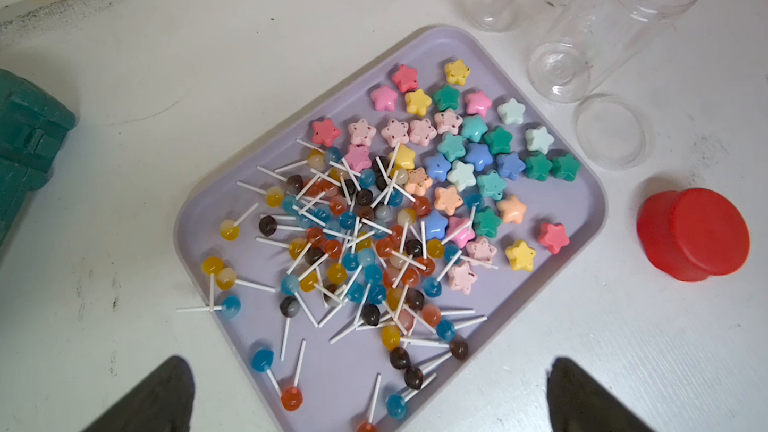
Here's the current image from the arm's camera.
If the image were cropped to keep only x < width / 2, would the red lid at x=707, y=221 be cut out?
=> Yes.
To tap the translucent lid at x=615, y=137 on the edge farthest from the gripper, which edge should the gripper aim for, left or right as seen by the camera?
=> Right.
